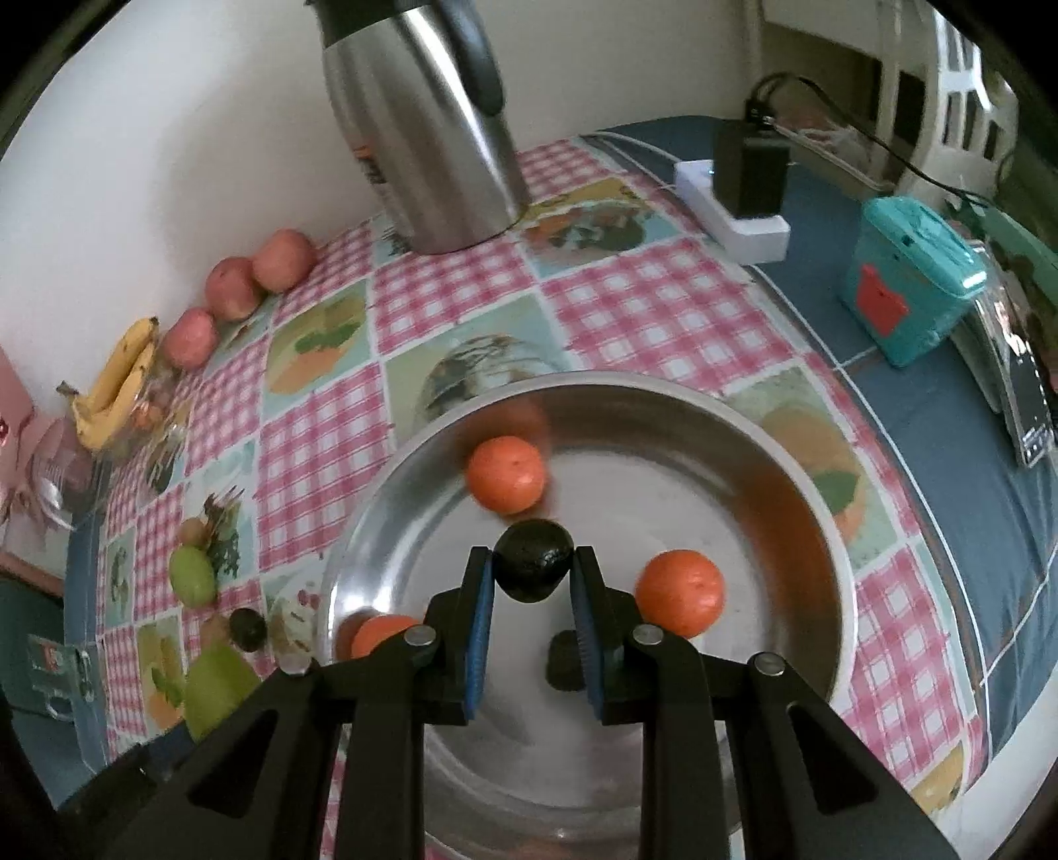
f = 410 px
To reach the white power strip at <758, 239>, which vertical direction in the picture must the dark avocado at <534, 559> travel?
Answer: Up.
I need the dark avocado at <534, 559> at the white power strip at <758, 239>. Do I move it left or right in the picture?
Answer: Right.
In the image, to move the tray at <662, 477> to the white power strip at <758, 239>, is the direction down or up?
Answer: Up.
